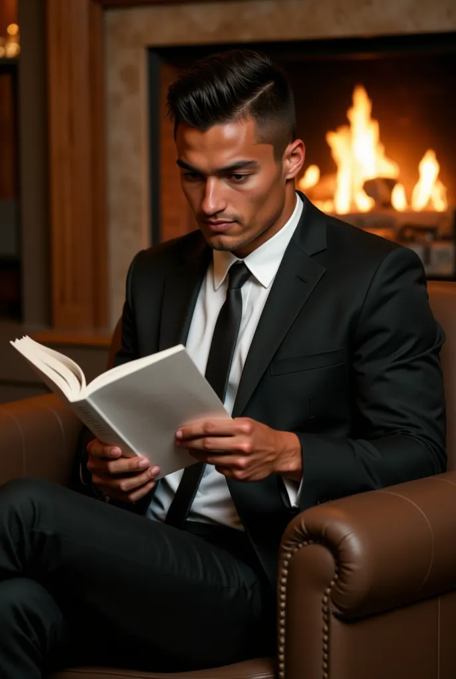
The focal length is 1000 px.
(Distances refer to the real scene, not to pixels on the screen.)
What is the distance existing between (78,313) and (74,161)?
51cm

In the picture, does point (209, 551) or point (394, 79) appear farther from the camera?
point (394, 79)

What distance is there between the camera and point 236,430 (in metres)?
1.31

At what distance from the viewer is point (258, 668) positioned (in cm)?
136

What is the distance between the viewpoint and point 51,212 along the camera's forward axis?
11.1 ft

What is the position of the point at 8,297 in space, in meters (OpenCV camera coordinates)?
(-0.88, -0.17, 4.00)

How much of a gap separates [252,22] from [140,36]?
39cm

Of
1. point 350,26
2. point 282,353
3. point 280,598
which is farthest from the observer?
point 350,26

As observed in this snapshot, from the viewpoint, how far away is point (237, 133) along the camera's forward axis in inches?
60.5

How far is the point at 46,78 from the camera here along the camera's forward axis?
11.1 feet

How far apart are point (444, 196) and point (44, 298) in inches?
56.0

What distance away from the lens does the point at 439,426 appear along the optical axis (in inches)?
60.4

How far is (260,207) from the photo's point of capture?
1584 millimetres

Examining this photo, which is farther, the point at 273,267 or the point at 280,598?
the point at 273,267

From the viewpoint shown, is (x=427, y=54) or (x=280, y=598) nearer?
(x=280, y=598)

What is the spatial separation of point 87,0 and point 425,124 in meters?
1.21

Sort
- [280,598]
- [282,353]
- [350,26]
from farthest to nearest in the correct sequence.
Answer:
[350,26]
[282,353]
[280,598]

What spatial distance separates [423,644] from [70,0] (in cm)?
257

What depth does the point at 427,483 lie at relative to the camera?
1388 mm

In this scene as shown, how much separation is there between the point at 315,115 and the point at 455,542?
2428 millimetres

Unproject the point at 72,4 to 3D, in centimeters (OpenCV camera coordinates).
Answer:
(-51, -110, 327)

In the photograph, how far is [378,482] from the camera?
145cm

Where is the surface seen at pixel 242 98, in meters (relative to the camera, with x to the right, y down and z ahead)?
(0.02, -0.37, 1.55)
